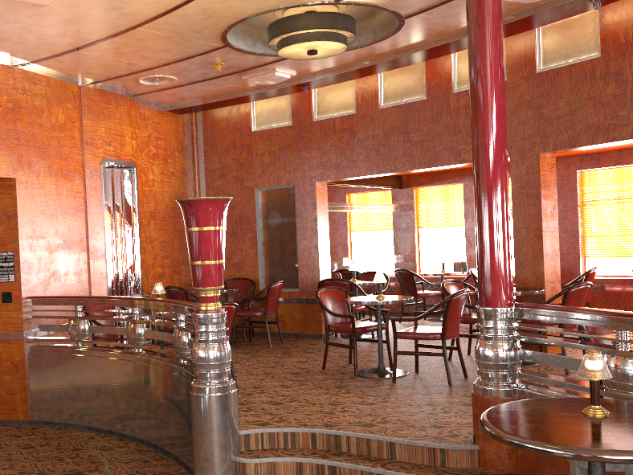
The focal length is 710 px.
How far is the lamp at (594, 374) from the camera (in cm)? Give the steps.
Edges: (595, 351), (595, 419)
Real span ~ 27.5 cm
Apparent span = 419 - 351 = 68 px
Depth = focal length * real span / apparent span = 710 * 27.5 / 68 = 287.1 cm
